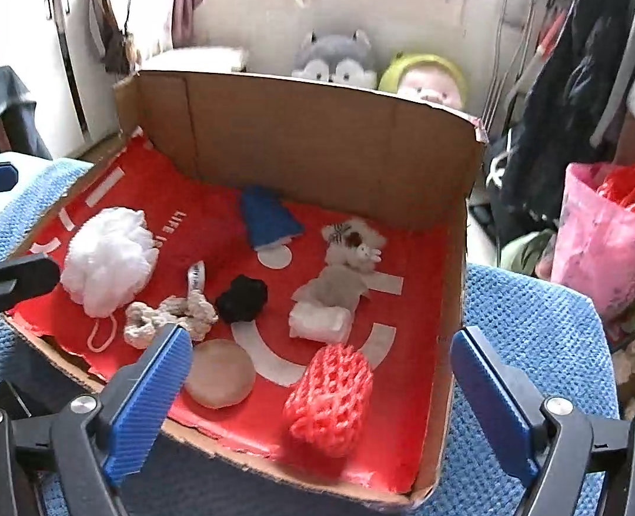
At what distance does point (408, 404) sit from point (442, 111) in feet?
0.76

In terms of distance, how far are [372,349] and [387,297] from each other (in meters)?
0.06

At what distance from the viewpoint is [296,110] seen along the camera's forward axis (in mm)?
309

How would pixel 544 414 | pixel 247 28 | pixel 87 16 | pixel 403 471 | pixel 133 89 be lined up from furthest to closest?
pixel 247 28, pixel 87 16, pixel 133 89, pixel 403 471, pixel 544 414

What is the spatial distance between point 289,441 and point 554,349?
24.8cm

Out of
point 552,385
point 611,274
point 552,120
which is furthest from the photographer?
point 552,120

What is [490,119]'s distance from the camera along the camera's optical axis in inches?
59.79

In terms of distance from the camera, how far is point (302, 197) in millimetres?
383

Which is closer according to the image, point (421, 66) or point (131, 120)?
point (131, 120)

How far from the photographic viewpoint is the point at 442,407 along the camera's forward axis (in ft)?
0.61

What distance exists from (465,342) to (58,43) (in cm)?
197.2

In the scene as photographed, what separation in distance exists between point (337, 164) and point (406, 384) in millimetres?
208

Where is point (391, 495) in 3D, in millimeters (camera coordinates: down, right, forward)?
(141, 43, 177)

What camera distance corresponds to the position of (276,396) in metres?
0.25

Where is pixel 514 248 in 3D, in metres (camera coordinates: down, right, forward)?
(-0.021, 0.648, 1.072)

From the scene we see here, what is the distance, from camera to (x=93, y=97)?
1.54m

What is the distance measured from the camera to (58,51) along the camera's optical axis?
120.0 centimetres

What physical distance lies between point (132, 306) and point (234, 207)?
6.52 inches

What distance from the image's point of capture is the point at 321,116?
0.31 meters

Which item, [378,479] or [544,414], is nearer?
[544,414]

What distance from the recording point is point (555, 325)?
29.9cm

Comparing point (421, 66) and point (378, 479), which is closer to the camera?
point (378, 479)

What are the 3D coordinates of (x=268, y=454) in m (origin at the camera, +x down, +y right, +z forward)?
(0.133, -0.032, 0.219)
